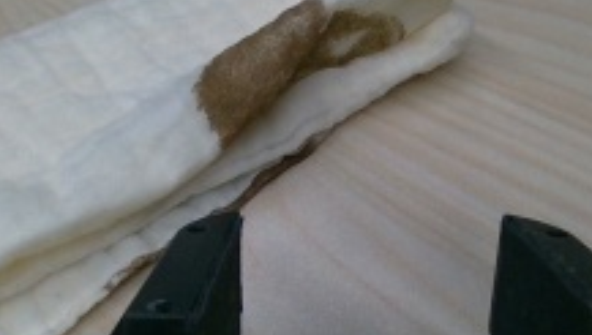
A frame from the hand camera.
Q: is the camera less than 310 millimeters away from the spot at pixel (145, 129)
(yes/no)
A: Yes.
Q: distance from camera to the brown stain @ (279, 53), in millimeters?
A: 139 millimeters.
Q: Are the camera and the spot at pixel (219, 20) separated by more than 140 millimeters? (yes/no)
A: Yes.
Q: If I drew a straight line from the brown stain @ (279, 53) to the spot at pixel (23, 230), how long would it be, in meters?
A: 0.069 meters.
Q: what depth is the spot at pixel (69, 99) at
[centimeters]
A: 15.7 centimeters.
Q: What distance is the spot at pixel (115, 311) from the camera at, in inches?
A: 5.1 inches.
